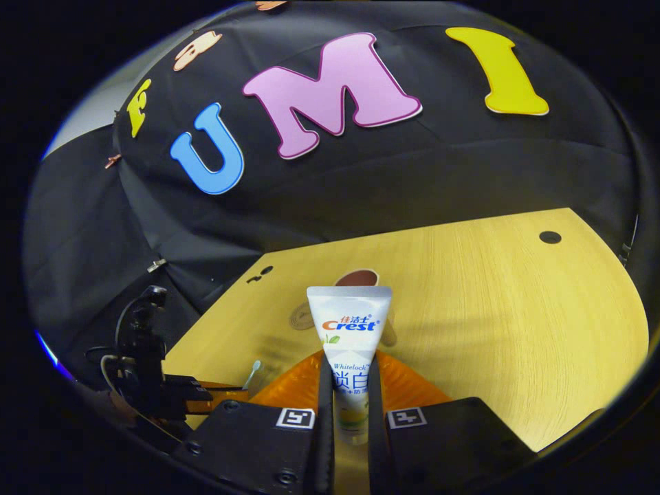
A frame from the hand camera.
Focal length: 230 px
depth from camera for the toothpaste at (348, 344)
(Unit: centimeters)
about 11.2 cm
depth from camera for the surface at (234, 232)
(Unit: centimeters)
about 83.8 cm
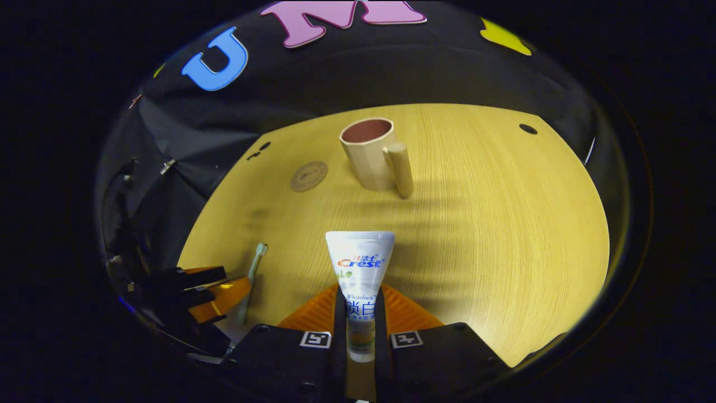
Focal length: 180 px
depth from camera for the toothpaste at (359, 280)
(Unit: centimeters)
about 11.6 cm
depth from camera for the coaster at (309, 176)
(Unit: centimeters)
about 36.2 cm
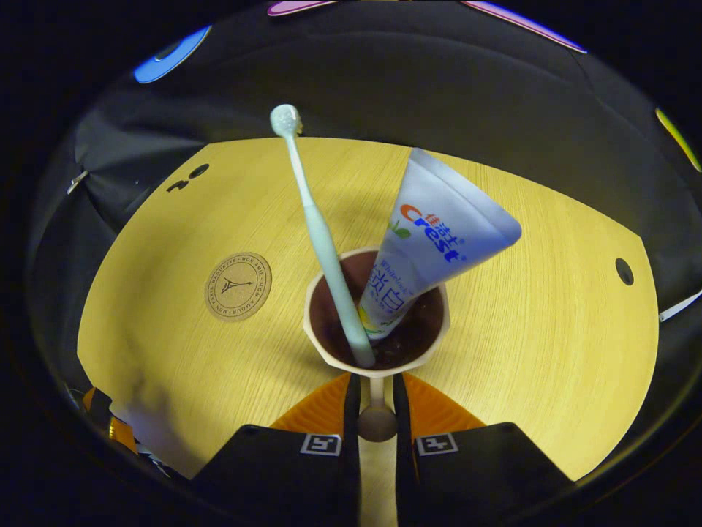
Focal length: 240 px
depth from camera for the round coaster at (238, 287)
(Unit: centimeters)
about 24.4 cm
depth from camera for the desk at (548, 351)
(Unit: centimeters)
about 15.7 cm
